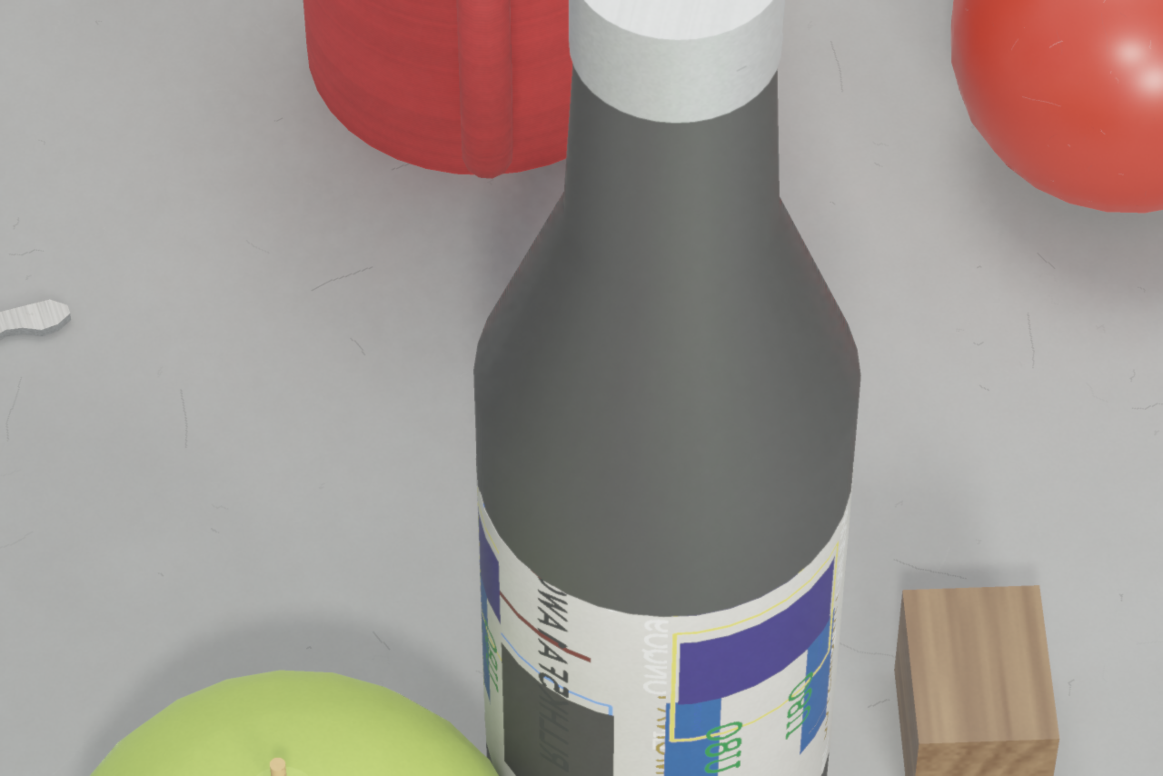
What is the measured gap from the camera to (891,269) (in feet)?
2.771

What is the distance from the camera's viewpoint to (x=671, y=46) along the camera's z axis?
57.3cm

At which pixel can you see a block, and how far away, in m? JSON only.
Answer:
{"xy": [975, 683], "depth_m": 0.753}

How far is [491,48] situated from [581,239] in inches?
6.63

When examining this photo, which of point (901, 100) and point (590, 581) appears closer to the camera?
point (590, 581)

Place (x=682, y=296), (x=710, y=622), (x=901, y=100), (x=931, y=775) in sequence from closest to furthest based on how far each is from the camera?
(x=682, y=296) < (x=710, y=622) < (x=931, y=775) < (x=901, y=100)

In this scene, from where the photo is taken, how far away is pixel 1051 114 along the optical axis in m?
0.814

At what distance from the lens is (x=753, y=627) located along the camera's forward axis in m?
0.662

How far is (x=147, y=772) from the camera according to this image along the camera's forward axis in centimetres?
68.8

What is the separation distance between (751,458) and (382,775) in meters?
0.093

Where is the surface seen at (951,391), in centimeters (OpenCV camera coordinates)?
(7.2, 0.1, 82.6)

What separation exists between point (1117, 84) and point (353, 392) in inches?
6.27

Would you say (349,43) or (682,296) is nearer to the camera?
(682,296)

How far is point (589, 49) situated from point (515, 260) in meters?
0.265

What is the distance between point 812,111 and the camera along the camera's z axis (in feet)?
2.855

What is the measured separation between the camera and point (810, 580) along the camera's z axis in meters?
0.664

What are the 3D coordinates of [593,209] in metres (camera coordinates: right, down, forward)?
(0.002, -0.026, 0.607)

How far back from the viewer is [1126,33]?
80.4 cm
